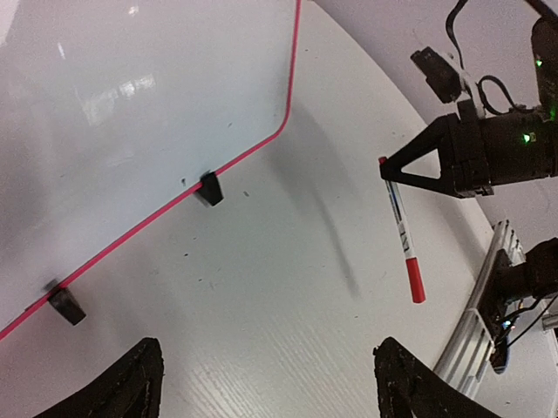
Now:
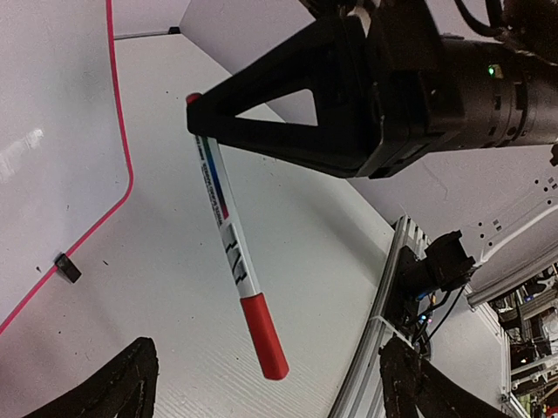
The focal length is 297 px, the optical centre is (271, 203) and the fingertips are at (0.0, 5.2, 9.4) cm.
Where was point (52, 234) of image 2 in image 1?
[208, 149]
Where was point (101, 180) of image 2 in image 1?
[264, 108]
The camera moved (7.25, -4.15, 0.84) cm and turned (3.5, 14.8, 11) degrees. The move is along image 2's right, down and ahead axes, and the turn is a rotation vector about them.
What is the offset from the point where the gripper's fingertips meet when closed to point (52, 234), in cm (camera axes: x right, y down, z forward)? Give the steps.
In image 1: (208, 149)
Lens distortion: too large to triangulate
Estimated depth ≈ 20.5 cm
Right of the camera ≈ -18.6 cm
Down from the camera ≈ 2.7 cm
Offset = (right, down, depth) - fingertips = (-18.6, 2.7, 20.5) - (0.0, 5.2, 9.4) = (-18.6, -2.5, 11.1) cm
Is that point where the fingertips would close? no
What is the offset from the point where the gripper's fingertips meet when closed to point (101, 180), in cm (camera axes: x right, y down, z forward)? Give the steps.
In image 1: (264, 108)
Lens distortion: too large to triangulate
Estimated depth ≈ 25.2 cm
Right of the camera ≈ -16.2 cm
Down from the camera ≈ -2.2 cm
Offset = (right, down, depth) - fingertips = (-16.2, -2.2, 25.2) - (0.0, 5.2, 9.4) = (-16.2, -7.4, 15.8) cm
Is that point where the fingertips would close? no
